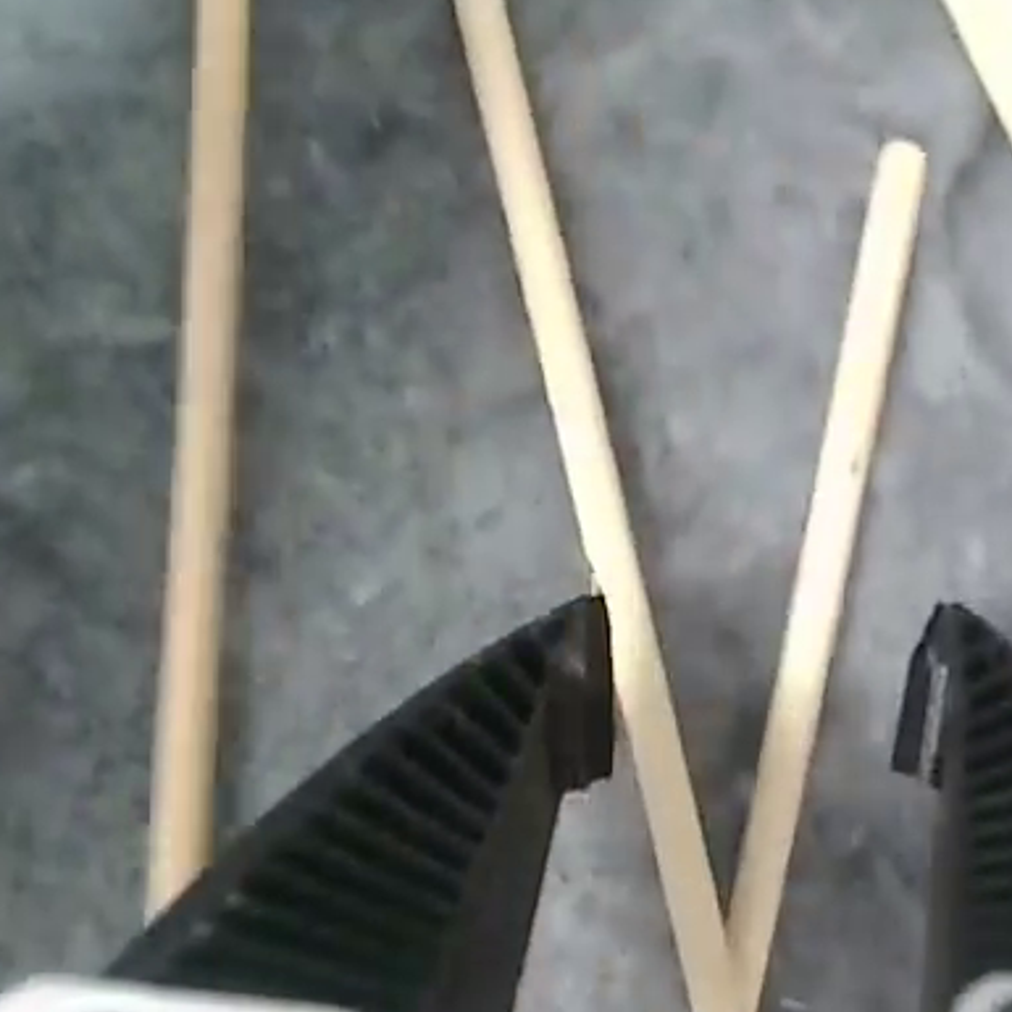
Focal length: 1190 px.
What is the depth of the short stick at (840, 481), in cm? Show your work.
Real span ≈ 10.8 cm
Edge pixels: (737, 1005), (907, 144)
Span in pixels = √((907 − 737)² + (1005 − 144)²) = 878 px
Depth = focal length × real span ÷ span in pixels = 1190 × 10.8 ÷ 878 = 14.6 cm
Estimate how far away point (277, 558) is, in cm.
14.7
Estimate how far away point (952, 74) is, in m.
0.149
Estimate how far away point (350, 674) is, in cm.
14.7
